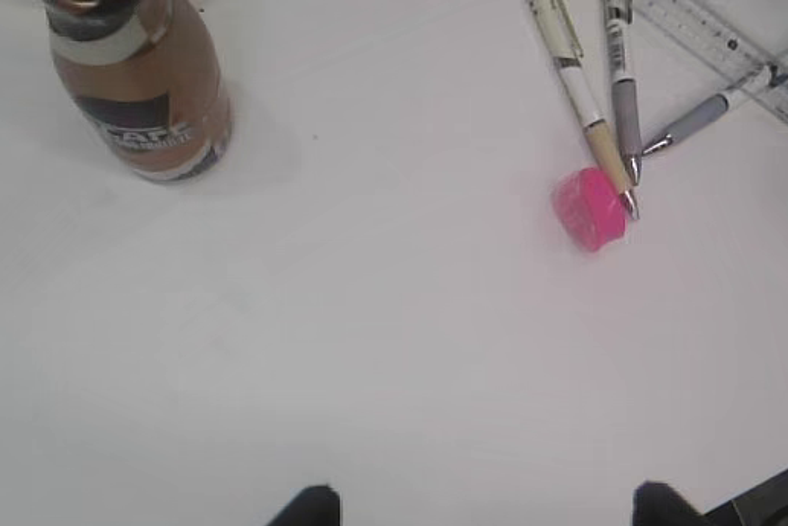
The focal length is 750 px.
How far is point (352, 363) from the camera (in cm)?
36.3
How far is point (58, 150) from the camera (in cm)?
34.6
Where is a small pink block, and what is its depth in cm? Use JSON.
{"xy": [589, 206], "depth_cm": 36.0}
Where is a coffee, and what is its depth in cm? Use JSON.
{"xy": [137, 84], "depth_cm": 26.4}
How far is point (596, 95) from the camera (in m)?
0.402
